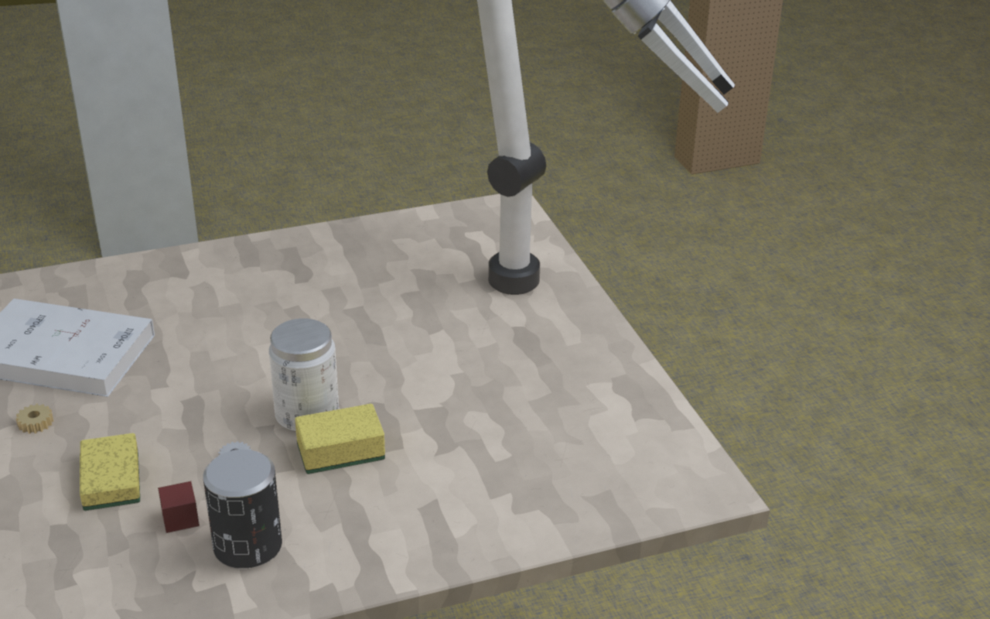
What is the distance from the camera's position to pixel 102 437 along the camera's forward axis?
5.141ft

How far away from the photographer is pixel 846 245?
11.167 feet

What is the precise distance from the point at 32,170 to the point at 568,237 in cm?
147.8

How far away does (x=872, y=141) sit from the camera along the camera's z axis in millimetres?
3886

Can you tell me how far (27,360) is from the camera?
1.688m

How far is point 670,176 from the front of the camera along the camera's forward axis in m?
3.695

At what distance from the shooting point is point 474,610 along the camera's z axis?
2.366 m

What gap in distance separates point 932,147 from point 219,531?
2980 mm

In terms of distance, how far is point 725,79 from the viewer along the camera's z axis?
1572 mm

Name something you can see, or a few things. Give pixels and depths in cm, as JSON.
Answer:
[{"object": "sponge", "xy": [109, 472], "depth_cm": 151.7}, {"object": "gear", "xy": [34, 418], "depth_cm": 161.5}]

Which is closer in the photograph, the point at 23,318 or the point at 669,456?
the point at 669,456

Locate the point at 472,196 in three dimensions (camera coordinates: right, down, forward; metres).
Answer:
(-0.061, -0.302, 3.586)

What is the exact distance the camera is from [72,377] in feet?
5.482

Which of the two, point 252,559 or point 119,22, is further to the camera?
point 119,22

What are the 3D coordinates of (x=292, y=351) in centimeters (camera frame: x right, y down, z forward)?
(-23.3, 4.9, 155.3)

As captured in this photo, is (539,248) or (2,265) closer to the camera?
(539,248)

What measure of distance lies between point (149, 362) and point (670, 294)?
1.710 meters

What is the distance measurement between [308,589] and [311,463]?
183 mm
